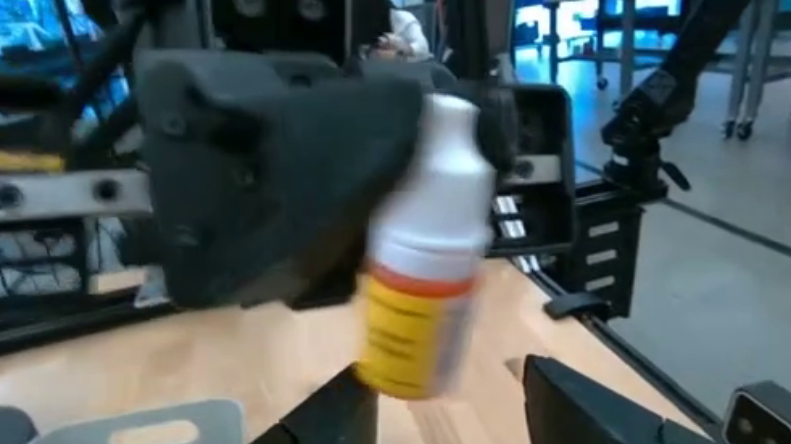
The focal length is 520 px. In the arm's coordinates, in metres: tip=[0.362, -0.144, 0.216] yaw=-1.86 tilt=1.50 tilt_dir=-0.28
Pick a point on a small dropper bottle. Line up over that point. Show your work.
Small dropper bottle: pixel (424, 261)
Going straight down, the gripper lands: below the image
Offset right in the image ~ -0.002 m
Offset up in the image ~ -0.019 m (measured parallel to the ground, though from here the point appears above the landing spot)
Image right, in the arm's axes = (cos(yaw), sin(yaw)) = (cos(-1.86), sin(-1.86)) = (-0.285, -0.958)
Image up, in the arm's axes = (-sin(yaw), cos(yaw)) = (0.958, -0.285)
Move = offset right * image right + offset up * image up = -0.002 * (-0.285, -0.958) + (-0.019) * (0.958, -0.285) = (-0.018, 0.007) m
New position = tip + move = (0.362, -0.144) + (-0.018, 0.007) = (0.344, -0.137) m
Length of the move = sqrt((-0.018)**2 + 0.007**2) = 0.019 m
Lined up to begin with (within 0.02 m)? 0.019 < 0.02, so yes
